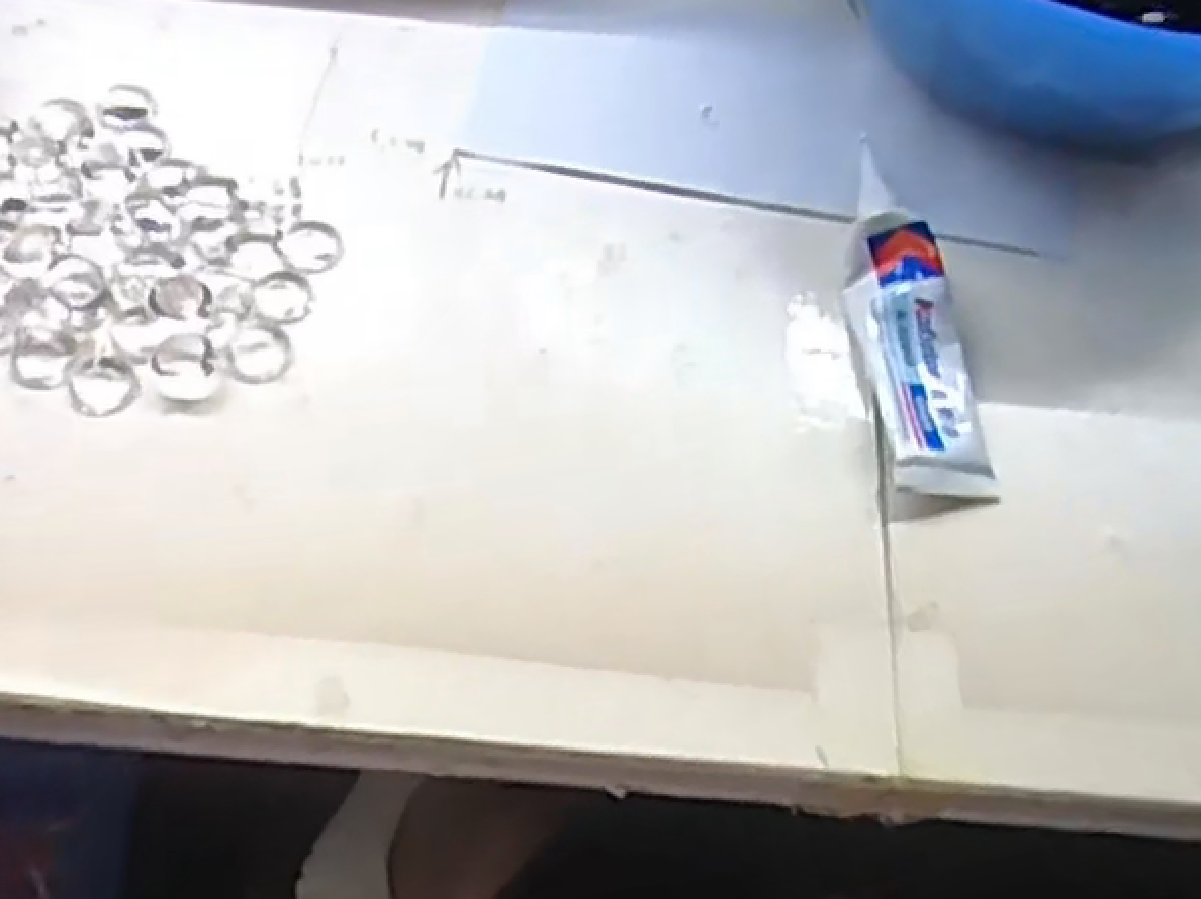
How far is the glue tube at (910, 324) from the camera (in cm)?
43.4
